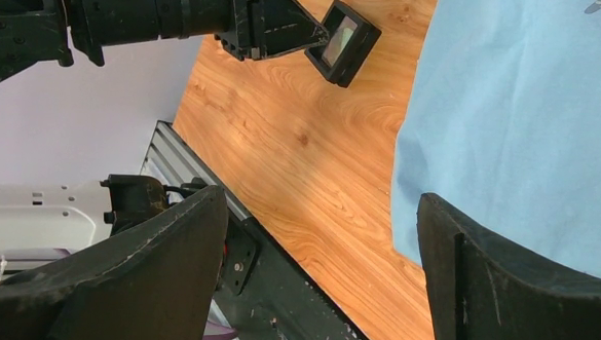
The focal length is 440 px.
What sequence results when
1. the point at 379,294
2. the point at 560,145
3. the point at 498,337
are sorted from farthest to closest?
the point at 379,294 > the point at 560,145 > the point at 498,337

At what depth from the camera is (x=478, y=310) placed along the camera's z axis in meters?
0.081

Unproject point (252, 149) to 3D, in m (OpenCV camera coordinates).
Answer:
(-0.060, -0.027, 0.571)

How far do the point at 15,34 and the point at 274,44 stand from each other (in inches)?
7.36

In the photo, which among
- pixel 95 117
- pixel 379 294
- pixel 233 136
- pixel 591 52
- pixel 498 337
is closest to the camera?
pixel 498 337

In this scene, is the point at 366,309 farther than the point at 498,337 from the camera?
Yes

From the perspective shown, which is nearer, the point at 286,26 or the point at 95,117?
the point at 286,26

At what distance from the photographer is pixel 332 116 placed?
463mm

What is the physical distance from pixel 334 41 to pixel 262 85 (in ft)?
0.498

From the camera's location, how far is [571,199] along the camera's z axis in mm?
245

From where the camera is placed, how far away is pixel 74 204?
1.527 ft

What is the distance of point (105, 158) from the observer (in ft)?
2.631

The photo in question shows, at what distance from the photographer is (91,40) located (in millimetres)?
312

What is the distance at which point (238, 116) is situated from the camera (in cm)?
61.0

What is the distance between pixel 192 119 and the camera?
2.357 ft

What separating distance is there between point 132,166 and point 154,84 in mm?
160

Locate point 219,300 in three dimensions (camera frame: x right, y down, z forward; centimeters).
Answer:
(-10.0, 16.2, 57.0)

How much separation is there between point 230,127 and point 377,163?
28.0 cm

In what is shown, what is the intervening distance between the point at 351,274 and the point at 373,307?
38mm

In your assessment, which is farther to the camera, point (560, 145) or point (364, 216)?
point (364, 216)

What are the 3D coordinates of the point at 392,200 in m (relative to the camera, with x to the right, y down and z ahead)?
(0.072, 0.024, 0.339)

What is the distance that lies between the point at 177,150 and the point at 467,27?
552 mm

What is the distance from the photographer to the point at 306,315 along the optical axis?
0.448m
